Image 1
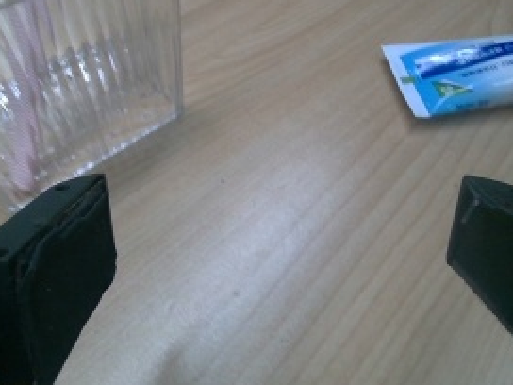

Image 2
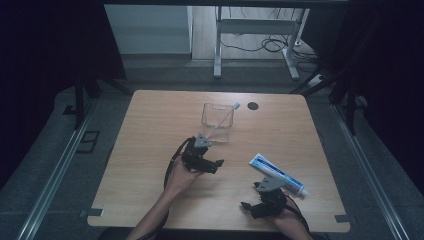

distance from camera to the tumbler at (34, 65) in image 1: 13.7 cm
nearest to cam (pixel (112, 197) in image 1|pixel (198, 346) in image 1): pixel (198, 346) in image 1
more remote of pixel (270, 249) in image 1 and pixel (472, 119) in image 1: pixel (472, 119) in image 1
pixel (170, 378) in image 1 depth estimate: 14.3 cm
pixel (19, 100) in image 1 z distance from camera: 14.2 cm
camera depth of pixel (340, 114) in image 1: 21.9 cm
